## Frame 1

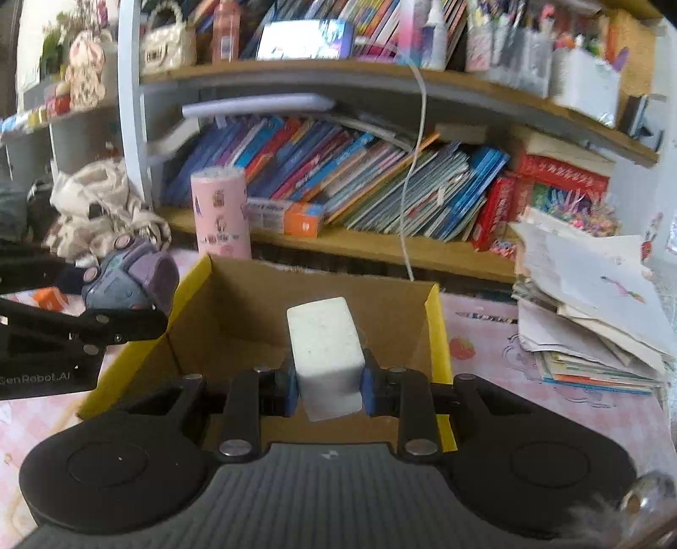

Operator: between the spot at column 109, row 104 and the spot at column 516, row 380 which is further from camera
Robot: Of the spot at column 109, row 104 and the spot at column 516, row 380, the one farther from the camera is the spot at column 109, row 104.
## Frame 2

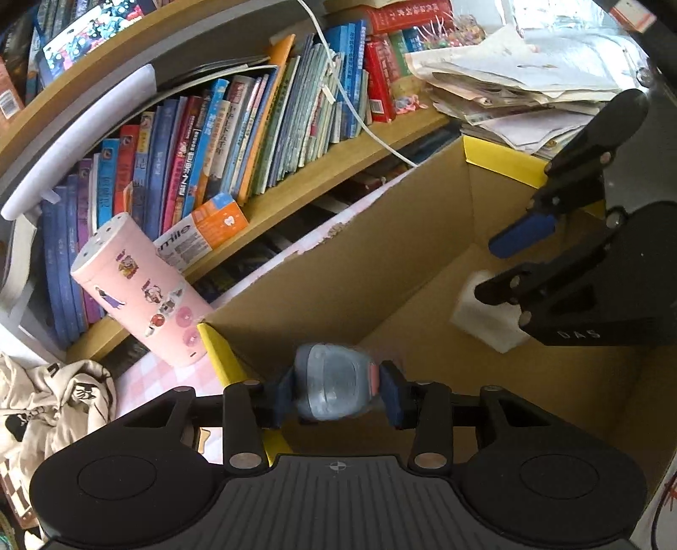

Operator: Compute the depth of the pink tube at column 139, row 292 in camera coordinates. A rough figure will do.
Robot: From the look of it, the pink tube at column 139, row 292 is 25 centimeters from the camera.
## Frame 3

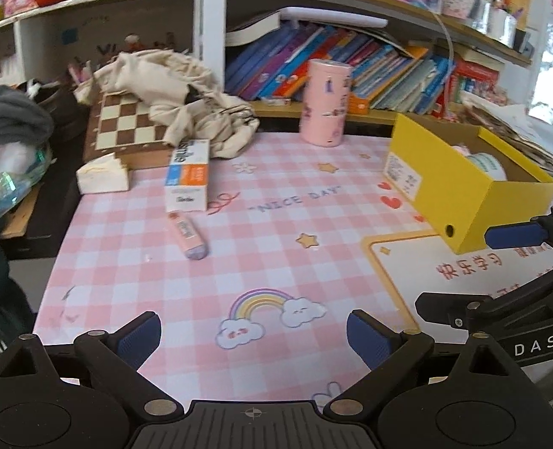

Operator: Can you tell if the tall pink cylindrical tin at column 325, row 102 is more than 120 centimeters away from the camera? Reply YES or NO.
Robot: NO
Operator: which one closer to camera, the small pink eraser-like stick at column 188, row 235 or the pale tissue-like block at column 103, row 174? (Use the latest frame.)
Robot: For the small pink eraser-like stick at column 188, row 235 versus the pale tissue-like block at column 103, row 174, closer to the camera is the small pink eraser-like stick.
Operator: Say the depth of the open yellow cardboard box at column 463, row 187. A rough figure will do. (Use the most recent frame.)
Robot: The open yellow cardboard box at column 463, row 187 sits 36 centimeters from the camera.
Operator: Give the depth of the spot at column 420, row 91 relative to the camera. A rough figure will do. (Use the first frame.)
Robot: Measured from the camera, the spot at column 420, row 91 is 44 centimeters away.
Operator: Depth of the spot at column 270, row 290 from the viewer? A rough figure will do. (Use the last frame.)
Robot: Relative to the camera, the spot at column 270, row 290 sits at a depth of 31 centimeters.
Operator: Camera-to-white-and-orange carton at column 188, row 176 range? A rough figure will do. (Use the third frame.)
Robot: Looking through the camera, the white-and-orange carton at column 188, row 176 is about 39 centimeters away.
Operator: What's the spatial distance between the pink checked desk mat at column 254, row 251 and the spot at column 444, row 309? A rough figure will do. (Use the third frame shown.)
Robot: The 3D distance between the pink checked desk mat at column 254, row 251 and the spot at column 444, row 309 comes to 23 centimeters.
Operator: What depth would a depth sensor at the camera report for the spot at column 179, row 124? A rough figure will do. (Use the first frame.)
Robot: The spot at column 179, row 124 sits 47 centimeters from the camera.
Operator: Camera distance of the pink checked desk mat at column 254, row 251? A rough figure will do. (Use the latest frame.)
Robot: The scene depth at the pink checked desk mat at column 254, row 251 is 35 centimeters.
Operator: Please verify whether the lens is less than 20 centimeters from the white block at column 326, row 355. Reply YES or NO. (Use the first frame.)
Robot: YES
